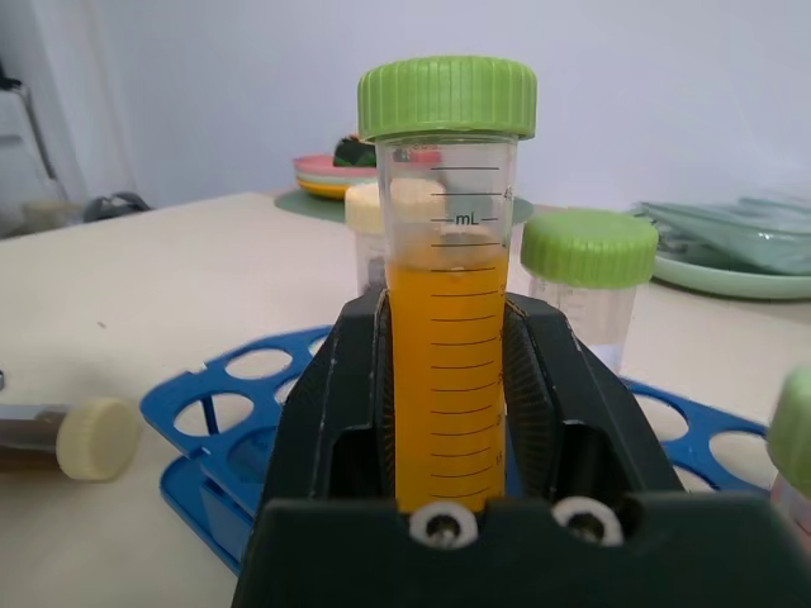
Query: To pick up the green cap at x=449, y=94, how wide is it across?
Result: 1.1 centimeters.
Query: Work out how long the green cap at x=449, y=94 is.
Result: 3.0 centimeters.
Query: Depth to the green cap at x=449, y=94, please.
Result: 7.7 centimeters.
